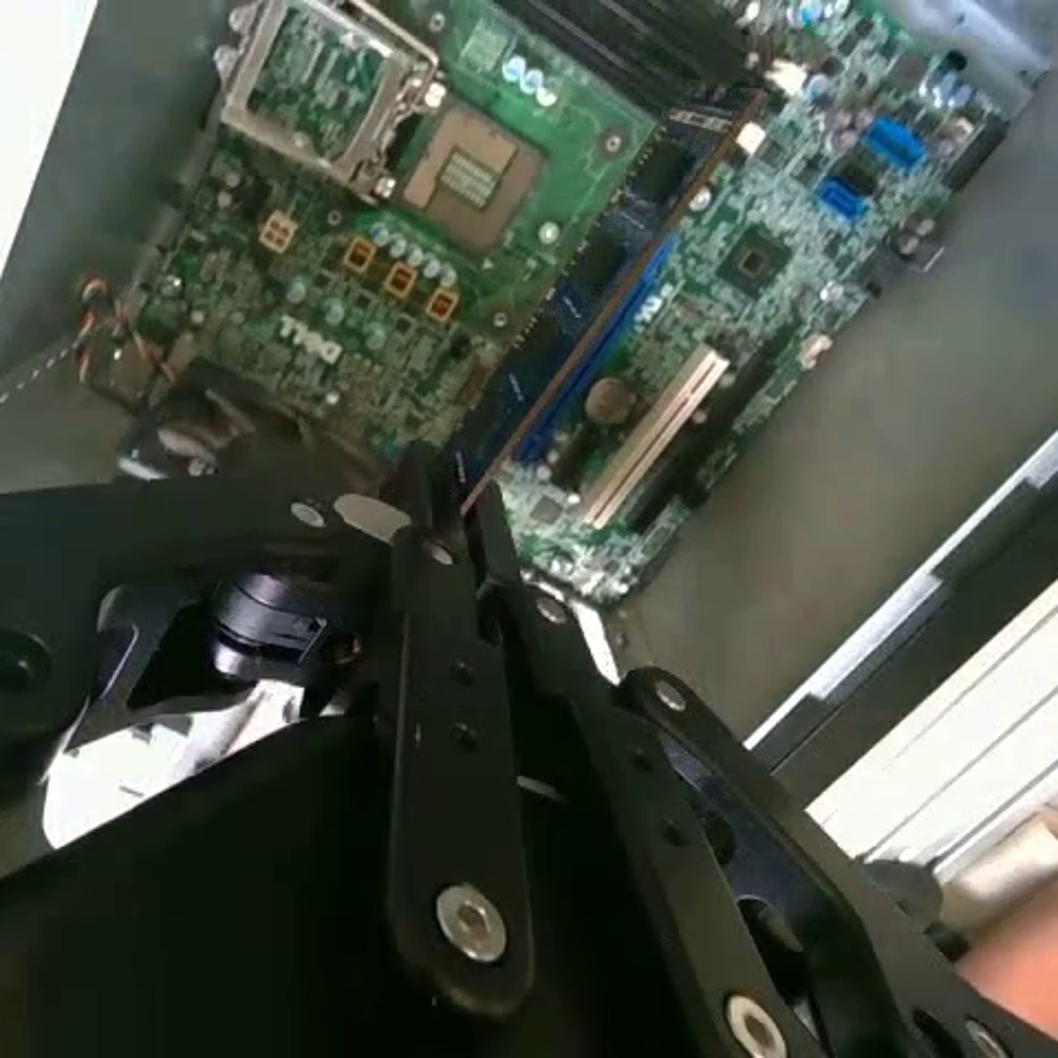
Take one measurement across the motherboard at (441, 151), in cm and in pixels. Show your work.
Actual size: about 25.2 cm
Edge pixels: (231, 40), (825, 355)
Size in the image = sqrt((825 - 231)^2 + (355 - 40)^2) = 672 px
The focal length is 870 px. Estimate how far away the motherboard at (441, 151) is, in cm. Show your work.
Depth = focal length * actual size / size in the image = 870 * 25.2 / 672 = 32.6 cm
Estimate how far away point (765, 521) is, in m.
0.342
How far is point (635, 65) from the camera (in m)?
0.302
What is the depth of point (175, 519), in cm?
10.3
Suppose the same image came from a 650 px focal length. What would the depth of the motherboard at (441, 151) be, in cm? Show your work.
Depth = focal length * actual size / size in the image = 650 * 25.2 / 672 = 24.4 cm
